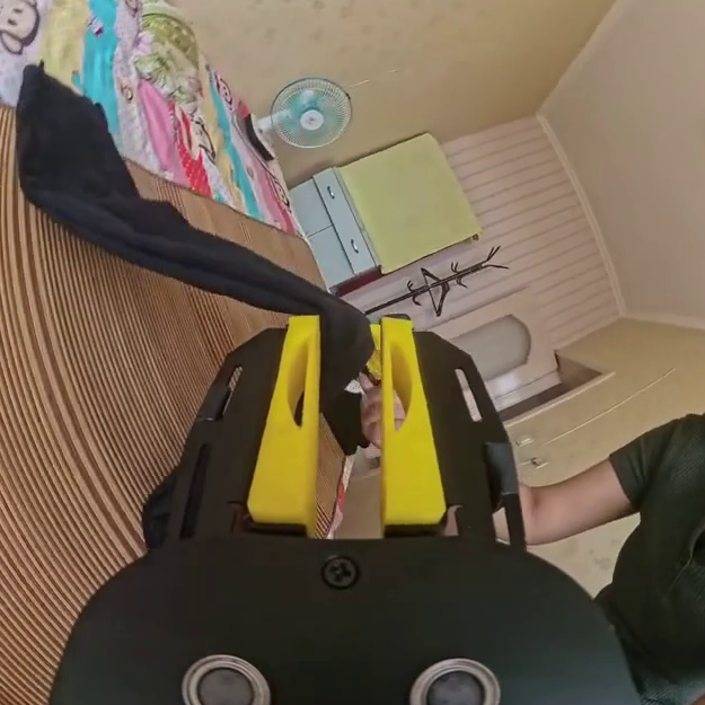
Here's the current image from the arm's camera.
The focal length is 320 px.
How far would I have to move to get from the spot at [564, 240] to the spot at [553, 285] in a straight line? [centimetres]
~48.2 cm
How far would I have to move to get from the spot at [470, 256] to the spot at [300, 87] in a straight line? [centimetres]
~214.5 cm
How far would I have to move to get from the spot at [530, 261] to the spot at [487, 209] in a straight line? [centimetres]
~65.7 cm
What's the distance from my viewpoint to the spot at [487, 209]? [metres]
~2.626 m
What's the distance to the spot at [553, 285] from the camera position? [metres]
~2.733 m
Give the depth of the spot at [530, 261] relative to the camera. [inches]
~106.3 in
